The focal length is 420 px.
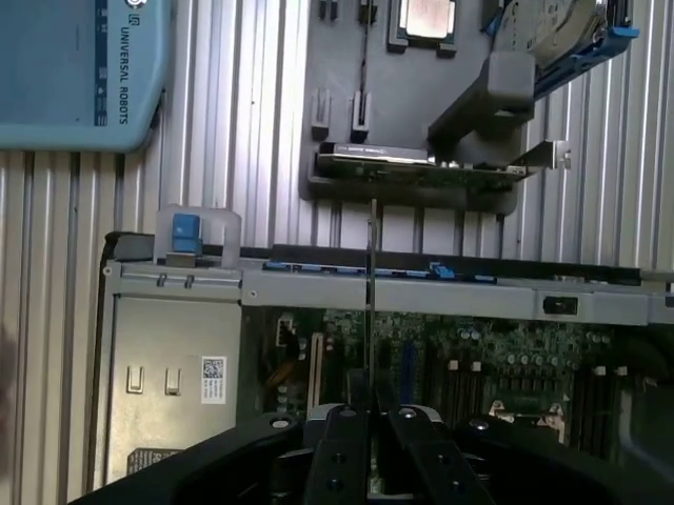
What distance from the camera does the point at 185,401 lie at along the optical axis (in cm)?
21.9

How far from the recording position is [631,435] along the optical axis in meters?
0.38

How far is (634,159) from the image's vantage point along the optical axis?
16.10 inches

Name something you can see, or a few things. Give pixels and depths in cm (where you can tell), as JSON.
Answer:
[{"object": "ram", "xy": [372, 274]}, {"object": "motherboard", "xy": [495, 359], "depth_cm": 37.9}]

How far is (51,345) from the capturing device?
37.5 cm

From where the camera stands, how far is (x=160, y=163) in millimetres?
380

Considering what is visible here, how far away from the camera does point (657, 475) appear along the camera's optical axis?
1.128 feet

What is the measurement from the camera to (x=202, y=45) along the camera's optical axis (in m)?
0.38

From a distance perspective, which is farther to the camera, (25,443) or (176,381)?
(25,443)

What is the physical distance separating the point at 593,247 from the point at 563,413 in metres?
0.16

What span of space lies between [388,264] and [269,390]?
6.04 inches

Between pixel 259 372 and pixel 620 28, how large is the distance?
0.32 meters

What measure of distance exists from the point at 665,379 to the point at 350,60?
38.7cm

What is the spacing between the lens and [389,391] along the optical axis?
13.1 cm

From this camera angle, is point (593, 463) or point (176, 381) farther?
point (176, 381)

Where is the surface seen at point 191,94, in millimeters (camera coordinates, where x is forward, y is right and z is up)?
(381, -134, 151)

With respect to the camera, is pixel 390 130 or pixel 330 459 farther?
pixel 390 130

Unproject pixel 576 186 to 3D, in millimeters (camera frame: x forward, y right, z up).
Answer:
(405, 237, 70)
